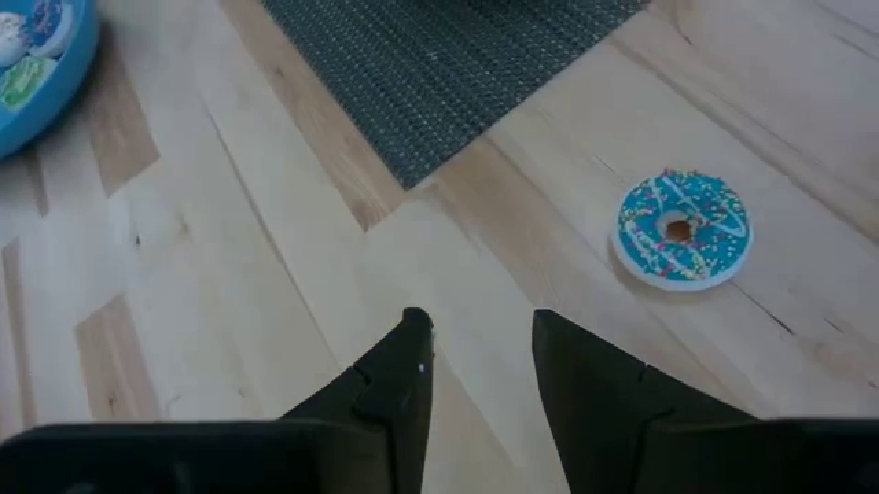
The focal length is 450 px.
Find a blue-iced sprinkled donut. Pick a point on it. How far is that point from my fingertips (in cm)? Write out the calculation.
Where the fingertips would meet: pixel (484, 325), depth ≈ 10.9 cm
Blue-iced sprinkled donut: pixel (681, 235), depth ≈ 17.1 cm
Forward = object depth − fingertip depth = 17.1 − 10.9 = 6.2 cm
Right of the fingertips ≈ 8.2 cm
Down from the fingertips ≈ -2.4 cm
Total distance = √(forward² + right² + down²) = √(6.2² + 8.2² + (-2.4)²) = 10.6 cm
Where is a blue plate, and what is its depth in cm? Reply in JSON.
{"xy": [22, 124], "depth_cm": 30.6}
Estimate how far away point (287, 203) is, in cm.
24.6
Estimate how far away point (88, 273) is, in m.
0.27
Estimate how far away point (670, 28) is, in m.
0.21
